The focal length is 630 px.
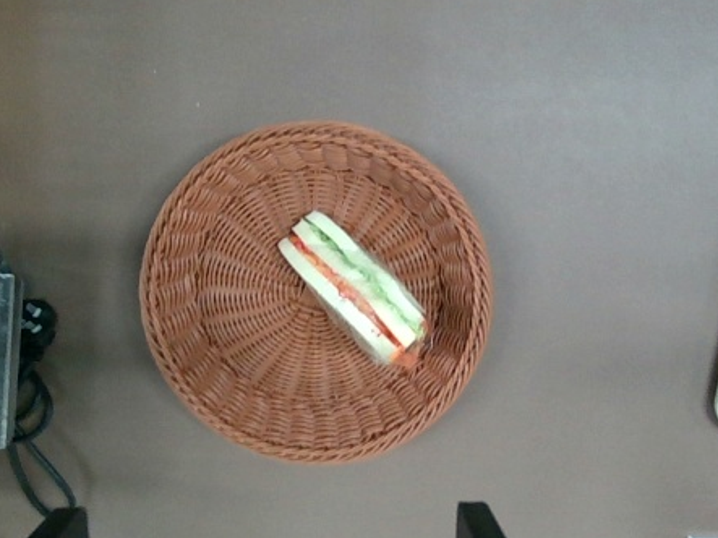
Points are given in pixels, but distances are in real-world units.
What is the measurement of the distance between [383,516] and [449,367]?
7.52 inches

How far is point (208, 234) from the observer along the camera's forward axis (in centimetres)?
55.1

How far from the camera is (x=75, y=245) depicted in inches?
22.53

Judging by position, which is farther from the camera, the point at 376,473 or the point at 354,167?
the point at 376,473

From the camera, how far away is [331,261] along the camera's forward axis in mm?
503

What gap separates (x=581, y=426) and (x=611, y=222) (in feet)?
0.66

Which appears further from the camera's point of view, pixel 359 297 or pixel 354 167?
pixel 354 167

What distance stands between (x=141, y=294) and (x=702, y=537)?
0.60 m

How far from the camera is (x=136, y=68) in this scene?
0.55 m

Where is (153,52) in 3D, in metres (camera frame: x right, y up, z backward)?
(-0.176, 0.184, -0.544)

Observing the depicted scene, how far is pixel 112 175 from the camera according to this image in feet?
1.84

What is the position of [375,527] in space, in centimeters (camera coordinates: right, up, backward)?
(1.6, -26.4, -62.7)

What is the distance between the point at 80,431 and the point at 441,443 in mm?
355

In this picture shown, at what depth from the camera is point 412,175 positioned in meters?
0.50

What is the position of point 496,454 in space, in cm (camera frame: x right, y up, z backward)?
(13.6, -18.4, -61.4)

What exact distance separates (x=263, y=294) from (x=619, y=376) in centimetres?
34.9

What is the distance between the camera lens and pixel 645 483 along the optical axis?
0.62 m

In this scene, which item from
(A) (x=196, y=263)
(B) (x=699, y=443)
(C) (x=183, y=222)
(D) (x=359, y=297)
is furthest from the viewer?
(B) (x=699, y=443)

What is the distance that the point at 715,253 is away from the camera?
57.9 centimetres

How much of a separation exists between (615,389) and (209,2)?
1.672 ft

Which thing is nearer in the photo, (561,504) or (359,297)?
(359,297)

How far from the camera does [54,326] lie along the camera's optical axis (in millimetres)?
576

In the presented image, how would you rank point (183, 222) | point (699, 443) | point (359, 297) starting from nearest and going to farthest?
point (359, 297), point (183, 222), point (699, 443)
